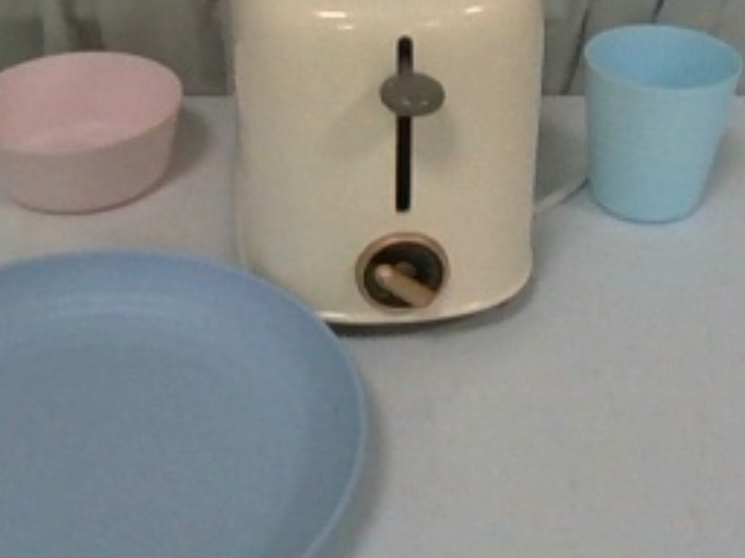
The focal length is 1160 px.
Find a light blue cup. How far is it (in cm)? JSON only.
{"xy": [659, 82], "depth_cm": 60.8}
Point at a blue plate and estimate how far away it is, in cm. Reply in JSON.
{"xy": [161, 417], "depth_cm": 47.3}
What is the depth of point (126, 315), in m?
0.525
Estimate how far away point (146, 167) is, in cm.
61.8
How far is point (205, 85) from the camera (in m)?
0.704
